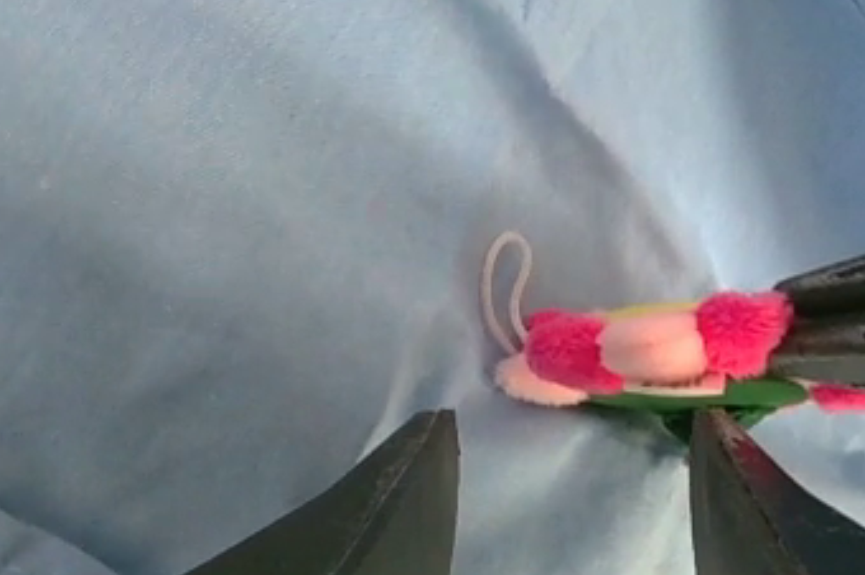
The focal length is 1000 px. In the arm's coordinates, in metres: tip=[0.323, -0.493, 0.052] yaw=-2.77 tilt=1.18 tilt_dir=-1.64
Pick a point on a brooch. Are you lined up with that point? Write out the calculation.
Brooch: at (650, 349)
Going straight down, the gripper lands at: (454, 431)
Error right in the picture ≈ 0.009 m
Error up in the picture ≈ 0.013 m
Picture right, in the arm's axes = (cos(yaw), sin(yaw)) = (cos(-2.77), sin(-2.77)) = (-0.932, -0.363)
Picture up, in the arm's axes = (-sin(yaw), cos(yaw)) = (0.363, -0.932)
Move = error right · picture right + error up · picture up = 0.009 · (-0.932, -0.363) + 0.013 · (0.363, -0.932) = (-0.004, -0.015) m
Goal = tip + move = (0.323, -0.493) + (-0.004, -0.015) = (0.319, -0.508) m
Length of the move = √((-0.004)² + (-0.015)²) = 0.016 m
Lined up (within 0.02 m)? 0.016 < 0.02, so yes
